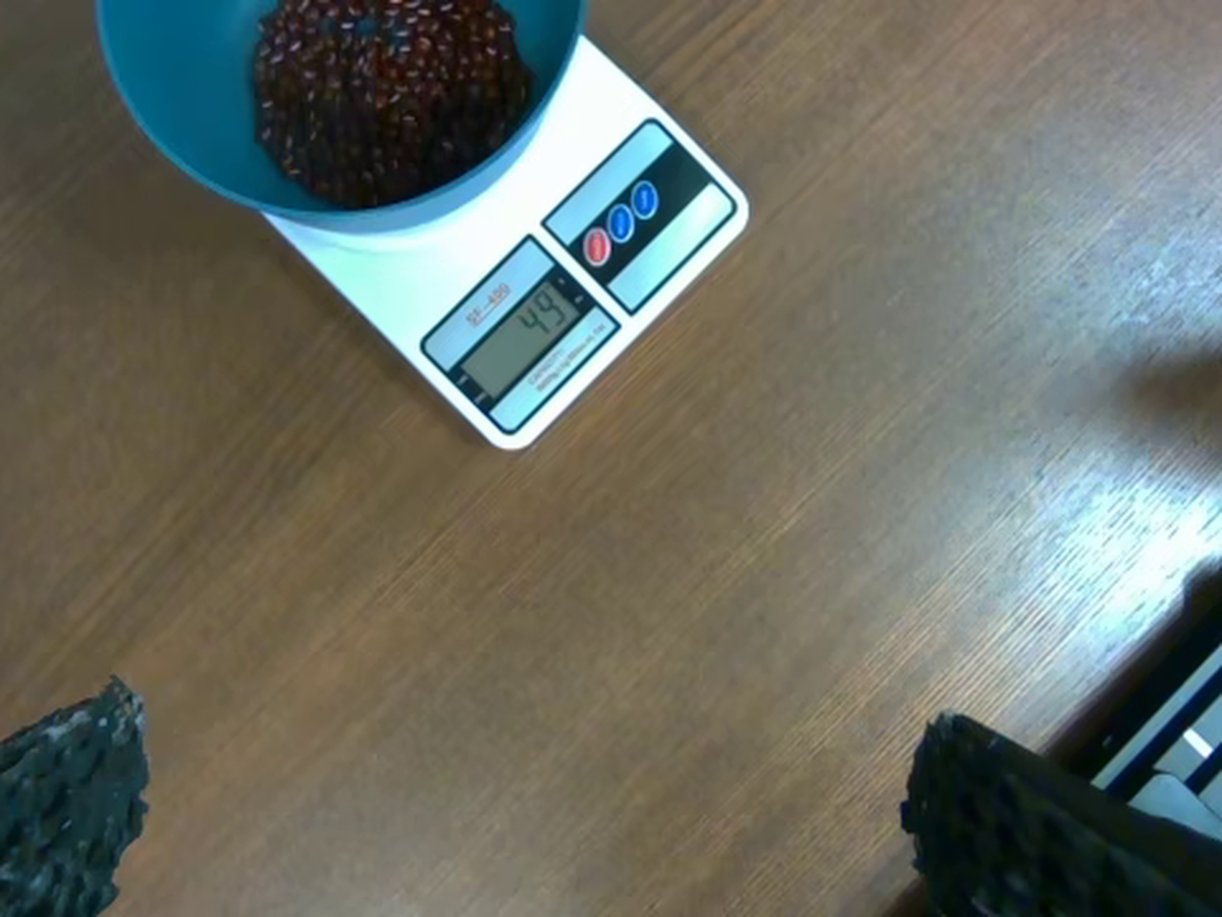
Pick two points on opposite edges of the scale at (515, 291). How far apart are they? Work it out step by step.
True size ≈ 15.4 cm
Opposite edges: (390, 341), (642, 89)
Apparent size = √((642 − 390)² + (341 − 89)²) = 356 px
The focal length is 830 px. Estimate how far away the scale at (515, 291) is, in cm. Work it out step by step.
Distance = focal length × true size / apparent size = 830 × 15.4 / 356 = 35.9 cm
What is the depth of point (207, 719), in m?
0.359
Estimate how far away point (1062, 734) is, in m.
0.351
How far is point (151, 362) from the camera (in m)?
0.373
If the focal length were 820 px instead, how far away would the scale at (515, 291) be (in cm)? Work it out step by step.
Distance = focal length × true size / apparent size = 820 × 15.4 / 356 = 35.5 cm
